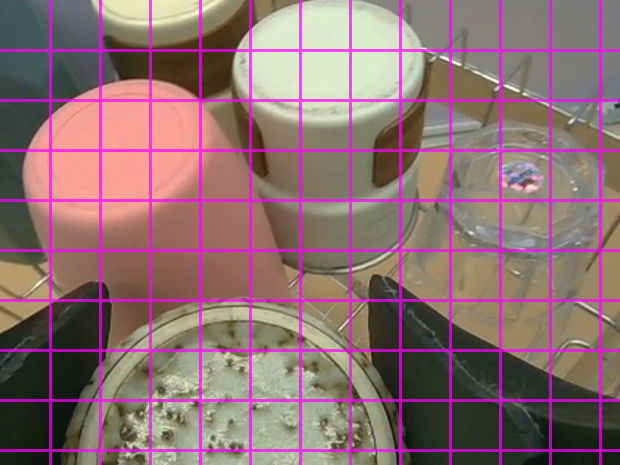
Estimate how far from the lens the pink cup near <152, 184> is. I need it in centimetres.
The pink cup near <152, 184> sits about 14.2 cm away.
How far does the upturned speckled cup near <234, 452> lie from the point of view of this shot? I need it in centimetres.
About 9.5 cm.
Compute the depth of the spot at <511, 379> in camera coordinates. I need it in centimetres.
I'd say 8.6 cm.
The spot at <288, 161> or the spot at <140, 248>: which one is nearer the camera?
Pretty sure it's the spot at <140, 248>.
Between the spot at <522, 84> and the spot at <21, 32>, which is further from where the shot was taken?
The spot at <522, 84> is more distant.
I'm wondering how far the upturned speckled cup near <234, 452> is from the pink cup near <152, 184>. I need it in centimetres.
approx 7.2 cm
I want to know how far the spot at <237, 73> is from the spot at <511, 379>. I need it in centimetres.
~14.1 cm
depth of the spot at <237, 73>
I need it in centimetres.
19.4 cm, roughly.
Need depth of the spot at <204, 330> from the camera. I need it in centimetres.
Close to 10.5 cm.
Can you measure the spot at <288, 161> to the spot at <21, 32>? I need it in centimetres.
Best guess: 10.1 cm.
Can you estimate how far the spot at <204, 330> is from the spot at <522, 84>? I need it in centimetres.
Close to 62.1 cm.
